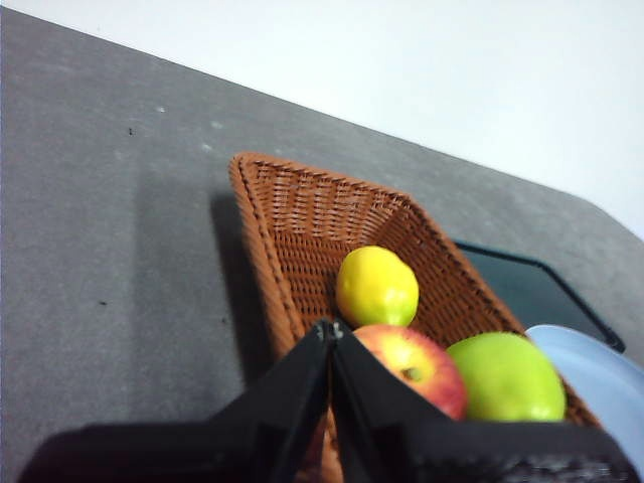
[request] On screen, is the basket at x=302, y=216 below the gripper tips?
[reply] nope
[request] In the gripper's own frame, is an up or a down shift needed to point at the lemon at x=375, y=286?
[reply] down
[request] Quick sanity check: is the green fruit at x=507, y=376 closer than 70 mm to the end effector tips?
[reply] nope
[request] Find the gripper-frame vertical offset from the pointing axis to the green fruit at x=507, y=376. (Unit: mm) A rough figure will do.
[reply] down 81
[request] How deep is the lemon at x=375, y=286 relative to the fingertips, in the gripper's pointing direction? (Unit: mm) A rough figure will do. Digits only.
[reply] 158
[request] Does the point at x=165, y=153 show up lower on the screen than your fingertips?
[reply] nope
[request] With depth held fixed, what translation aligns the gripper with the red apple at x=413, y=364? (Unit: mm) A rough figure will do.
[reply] right 41; down 63
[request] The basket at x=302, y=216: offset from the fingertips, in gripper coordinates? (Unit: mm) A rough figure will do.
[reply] left 25; down 51; forward 277
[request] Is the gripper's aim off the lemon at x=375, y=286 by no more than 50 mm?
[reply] nope
